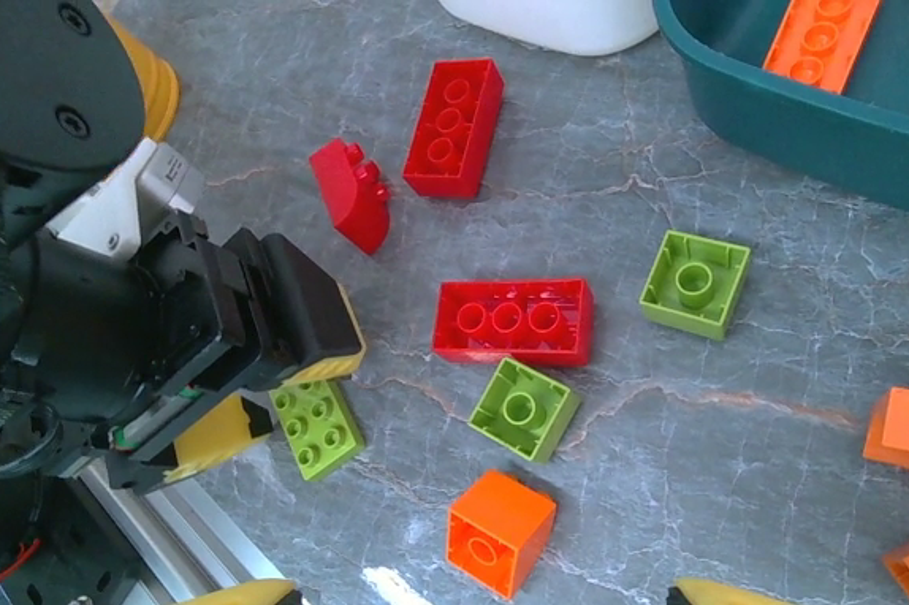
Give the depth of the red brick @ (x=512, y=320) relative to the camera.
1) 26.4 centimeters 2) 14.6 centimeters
1) 26.4 centimeters

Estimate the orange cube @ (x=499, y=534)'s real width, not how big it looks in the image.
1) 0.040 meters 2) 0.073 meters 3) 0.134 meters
1) 0.040 meters

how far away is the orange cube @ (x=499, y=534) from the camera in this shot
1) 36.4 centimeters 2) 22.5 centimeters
2) 22.5 centimeters

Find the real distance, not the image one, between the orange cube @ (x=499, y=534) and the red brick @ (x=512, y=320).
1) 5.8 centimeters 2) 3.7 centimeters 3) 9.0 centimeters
3) 9.0 centimeters

